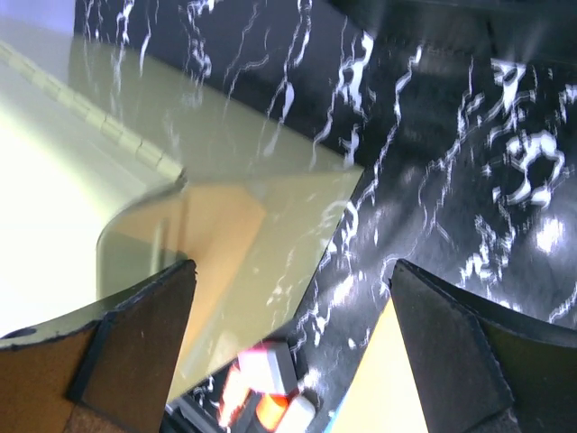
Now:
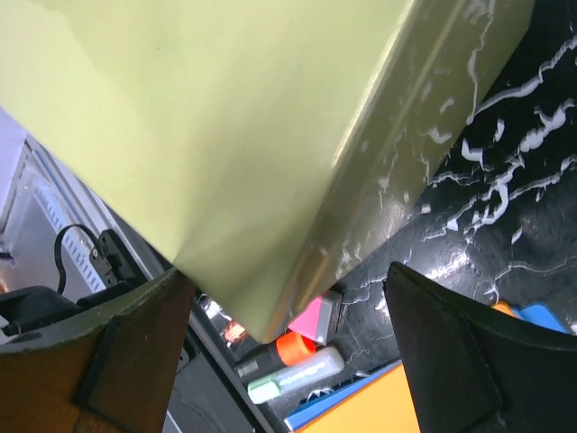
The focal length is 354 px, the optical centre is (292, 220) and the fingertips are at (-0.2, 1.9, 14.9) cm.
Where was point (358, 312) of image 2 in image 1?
[305, 354]
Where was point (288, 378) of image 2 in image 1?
out of view
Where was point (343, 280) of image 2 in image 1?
[282, 328]
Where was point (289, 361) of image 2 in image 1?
[272, 426]
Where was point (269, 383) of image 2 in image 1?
out of view
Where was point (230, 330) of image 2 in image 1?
[221, 415]
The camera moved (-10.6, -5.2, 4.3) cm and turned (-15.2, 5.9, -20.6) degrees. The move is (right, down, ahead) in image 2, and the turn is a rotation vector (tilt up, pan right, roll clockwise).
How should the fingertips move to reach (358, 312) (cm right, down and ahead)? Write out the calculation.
Match in image 1: (305, 354)
Lens distortion: small
Corrected for the turn = (305, 354) rotated by (15.2, -5.9, 20.6) degrees = (240, 247)
Disparity in x = 240 - 358 = -118 px
Pixels from centre = 240 - 292 = -52 px
Depth = (focal length * move right - pixels from centre * move ahead) / disparity = (354 * (-10.6) - (-52) * 4.3) / (-118) = (-3752.4 - (-223.6)) / (-118) = -3528.8 / (-118) = 29.9 cm
Right of the camera = (x - centre x) * depth / focal length = (358 - 292) * 29.9 / 354 = 5.6 cm
Down from the camera = (y - centre y) * depth / focal length = (312 - 220) * 29.9 / 354 = 7.8 cm
From the fingertips = (right, down, depth) - fingertips = (5.6, 7.8, 29.9) - (-0.2, 1.9, 14.9) = (5.8, 5.9, 15.0) cm
If I closed now, would that point be between the fingertips? no
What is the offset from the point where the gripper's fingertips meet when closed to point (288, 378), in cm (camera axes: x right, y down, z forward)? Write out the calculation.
Match in image 1: out of view, so can't triangulate
Estimated depth ~ 33.3 cm
Right of the camera = (x - centre x) * depth / focal length = (288 - 292) * 33.3 / 354 = -0.4 cm
Down from the camera = (y - centre y) * depth / focal length = (378 - 220) * 33.3 / 354 = 14.9 cm
From the fingertips = (right, down, depth) - fingertips = (-0.4, 14.9, 33.3) - (-0.2, 1.9, 14.9) = (-0.2, 13.0, 18.4) cm
If I closed now, would that point be between the fingertips? no
